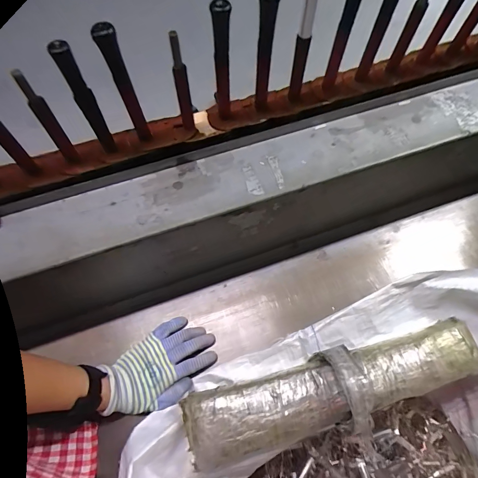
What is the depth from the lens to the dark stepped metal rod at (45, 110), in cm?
36.1
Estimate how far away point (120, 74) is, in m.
0.362
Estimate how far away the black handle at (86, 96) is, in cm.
35.8
